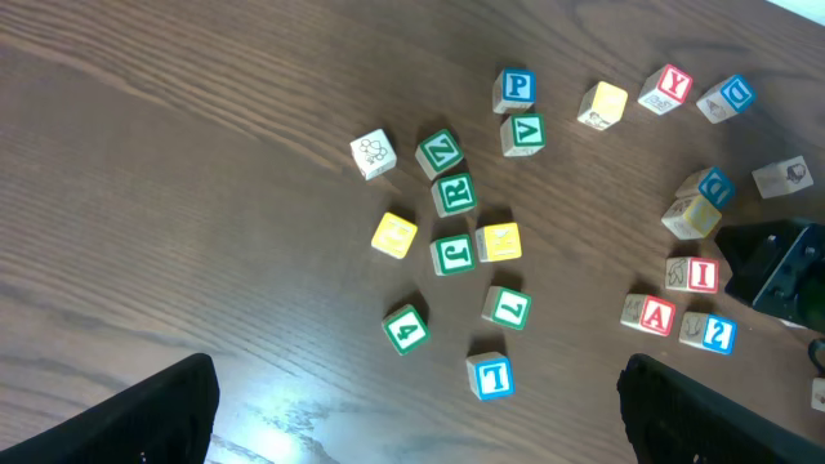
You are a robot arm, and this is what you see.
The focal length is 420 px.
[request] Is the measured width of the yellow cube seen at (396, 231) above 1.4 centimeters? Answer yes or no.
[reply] Yes.
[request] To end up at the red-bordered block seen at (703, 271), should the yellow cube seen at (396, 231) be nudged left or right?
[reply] Right.
